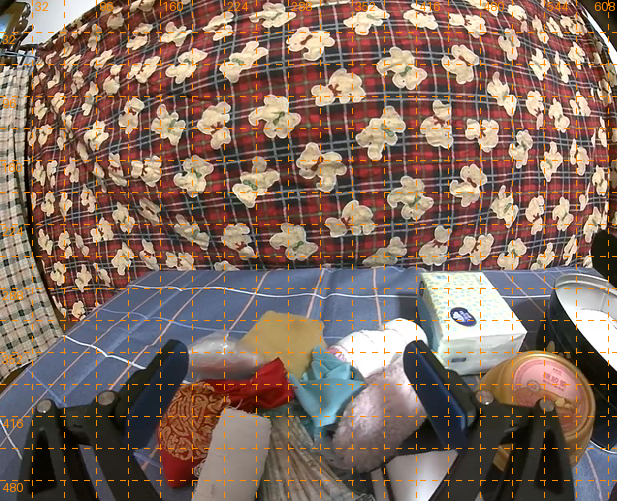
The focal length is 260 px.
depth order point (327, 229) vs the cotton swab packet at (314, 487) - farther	point (327, 229)
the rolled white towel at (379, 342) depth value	7.5 inches
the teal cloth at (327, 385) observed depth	5.9 inches
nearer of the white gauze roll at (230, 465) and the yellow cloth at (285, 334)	the white gauze roll
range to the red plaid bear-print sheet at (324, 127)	13.7 inches
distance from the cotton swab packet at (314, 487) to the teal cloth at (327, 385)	2.7 inches
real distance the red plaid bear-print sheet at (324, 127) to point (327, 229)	6.3 inches
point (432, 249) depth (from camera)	16.5 inches
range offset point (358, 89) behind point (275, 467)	8.4 inches
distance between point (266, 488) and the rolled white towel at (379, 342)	5.3 inches
